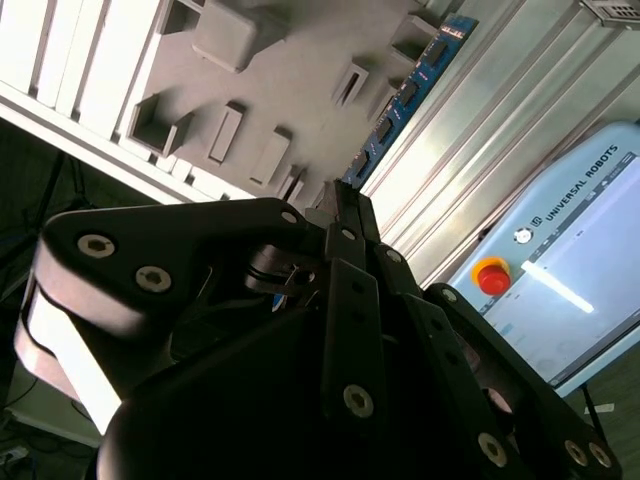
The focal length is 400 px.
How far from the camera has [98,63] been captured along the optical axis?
345 mm

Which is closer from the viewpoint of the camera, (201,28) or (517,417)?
(517,417)

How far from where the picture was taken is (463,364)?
3.41 inches

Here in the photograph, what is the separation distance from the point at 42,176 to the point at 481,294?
56.20 inches

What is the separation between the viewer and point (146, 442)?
0.172 feet

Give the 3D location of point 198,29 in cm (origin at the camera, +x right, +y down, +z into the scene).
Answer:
(-6.0, -10.5, 19.7)

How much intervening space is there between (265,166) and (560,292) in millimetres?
330

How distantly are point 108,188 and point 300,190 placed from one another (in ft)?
3.747

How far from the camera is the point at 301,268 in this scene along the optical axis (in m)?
0.114

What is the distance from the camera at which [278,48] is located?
32.5cm

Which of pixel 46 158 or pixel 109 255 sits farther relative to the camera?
pixel 46 158

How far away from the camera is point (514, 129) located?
0.355 meters

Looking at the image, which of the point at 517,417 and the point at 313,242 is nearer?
the point at 517,417

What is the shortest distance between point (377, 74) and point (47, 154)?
4.297 ft

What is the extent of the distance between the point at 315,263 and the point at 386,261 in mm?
25

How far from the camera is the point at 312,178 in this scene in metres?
0.384

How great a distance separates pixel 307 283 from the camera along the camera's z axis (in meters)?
0.110

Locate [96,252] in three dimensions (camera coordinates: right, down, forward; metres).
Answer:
(-0.041, 0.003, 0.073)

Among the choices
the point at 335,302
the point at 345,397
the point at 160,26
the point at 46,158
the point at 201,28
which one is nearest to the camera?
the point at 345,397

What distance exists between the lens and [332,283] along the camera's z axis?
0.094 m

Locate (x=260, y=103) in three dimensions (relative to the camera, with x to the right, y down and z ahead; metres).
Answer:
(-0.051, -0.119, 0.349)

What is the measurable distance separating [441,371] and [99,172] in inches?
55.92

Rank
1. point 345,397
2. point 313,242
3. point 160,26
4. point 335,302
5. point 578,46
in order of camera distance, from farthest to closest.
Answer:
point 578,46 > point 160,26 > point 313,242 > point 335,302 > point 345,397
